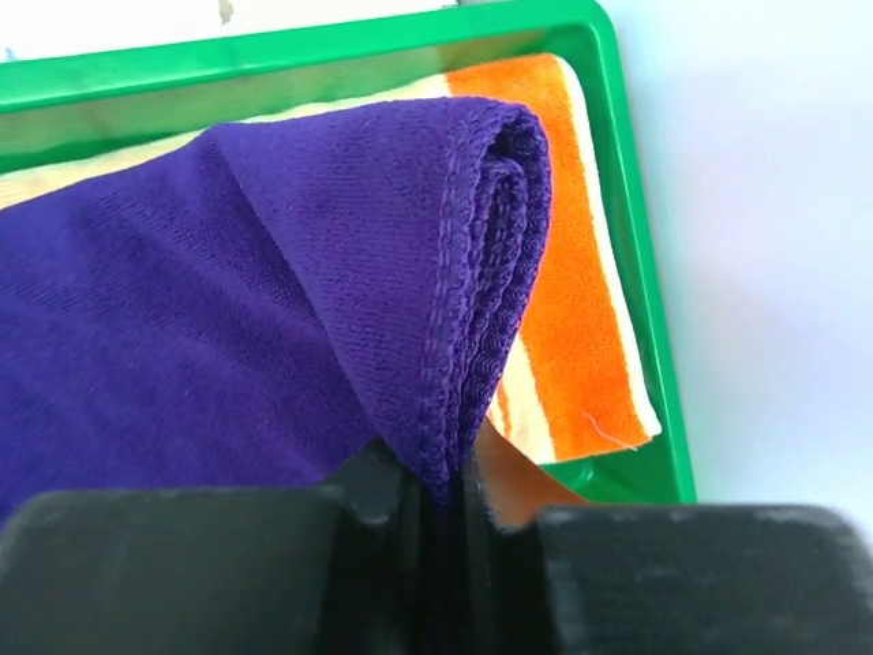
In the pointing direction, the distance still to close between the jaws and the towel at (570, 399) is 0.054m.
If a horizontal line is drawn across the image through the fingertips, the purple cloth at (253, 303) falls above it.
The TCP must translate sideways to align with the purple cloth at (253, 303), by 0.055m left.
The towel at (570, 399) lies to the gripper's right.
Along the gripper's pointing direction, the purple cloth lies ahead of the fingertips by 0.025m.
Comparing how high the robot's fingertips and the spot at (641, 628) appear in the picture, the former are higher.
